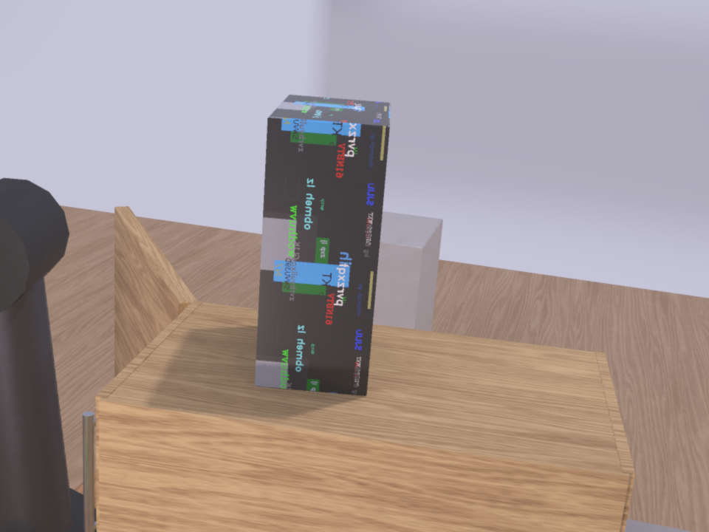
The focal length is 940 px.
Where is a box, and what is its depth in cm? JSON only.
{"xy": [320, 243], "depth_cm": 51.0}
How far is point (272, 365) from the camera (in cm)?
53.2
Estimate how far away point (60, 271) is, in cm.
432.1
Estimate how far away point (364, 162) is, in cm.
49.6
